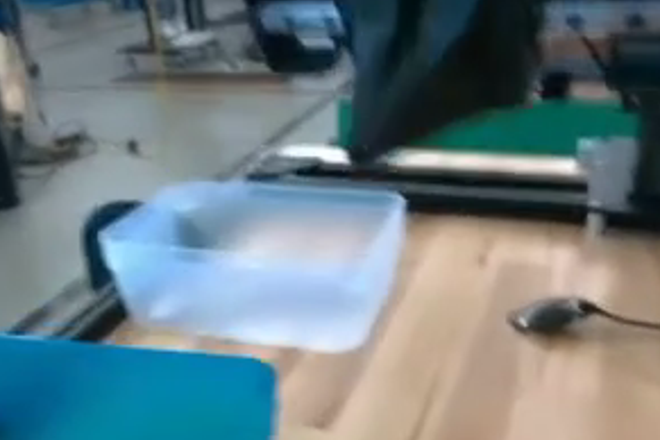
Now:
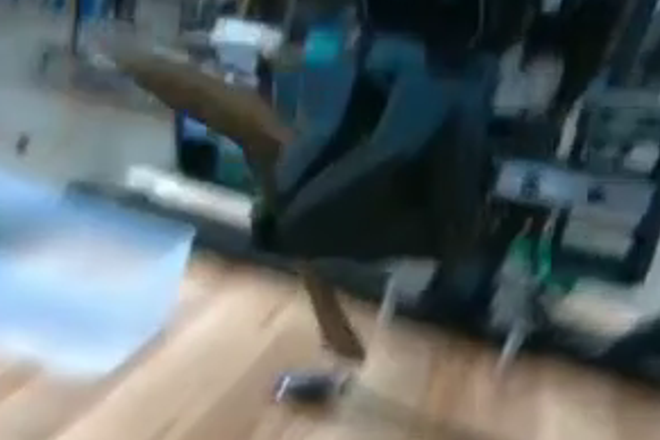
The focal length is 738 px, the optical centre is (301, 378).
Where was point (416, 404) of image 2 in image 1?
out of view
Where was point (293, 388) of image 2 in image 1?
[534, 321]
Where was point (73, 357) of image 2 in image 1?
[329, 334]
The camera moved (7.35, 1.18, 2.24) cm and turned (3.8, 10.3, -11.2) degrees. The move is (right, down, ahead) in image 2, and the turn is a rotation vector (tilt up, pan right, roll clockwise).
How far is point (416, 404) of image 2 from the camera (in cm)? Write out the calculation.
Match in image 1: out of view, so can't triangulate
Depth: about 50.8 cm
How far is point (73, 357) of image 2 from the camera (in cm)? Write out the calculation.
Match in image 1: (329, 334)
Lens distortion: small
Corrected for the turn = (329, 334) rotated by (-3.8, -10.3, 11.2) degrees = (200, 376)
Parallax in x = 200 - 73 = 127 px
Pixels from centre = 200 - 301 = -101 px
Depth = (focal length * move right - pixels from centre * move ahead) / parallax = (738 * 7.35 - (-101) * 2.24) / 127 = (5424.3 - (-226.24)) / 127 = 5650.54 / 127 = 44.5 cm
